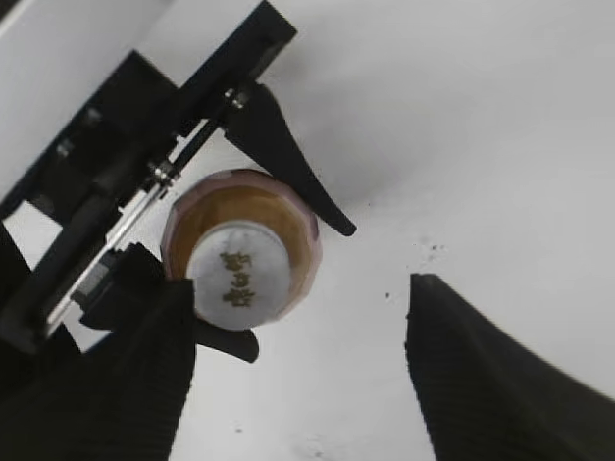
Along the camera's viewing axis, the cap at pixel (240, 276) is 4.9 in out.
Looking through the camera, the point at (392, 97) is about 13.6 in away.
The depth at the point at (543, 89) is 14.0 in.
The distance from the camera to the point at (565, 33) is 13.9 in.
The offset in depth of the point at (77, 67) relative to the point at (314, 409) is -10.5 in.
